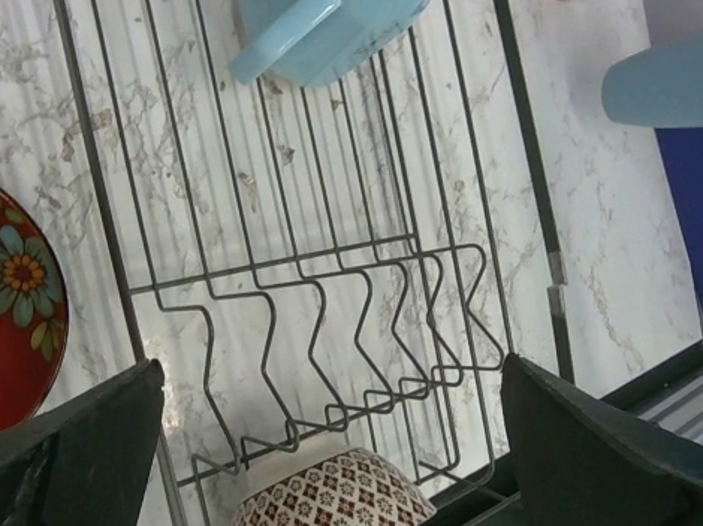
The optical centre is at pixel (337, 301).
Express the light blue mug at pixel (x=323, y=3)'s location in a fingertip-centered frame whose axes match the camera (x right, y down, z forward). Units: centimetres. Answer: (-0.5, -16.6, 14.0)
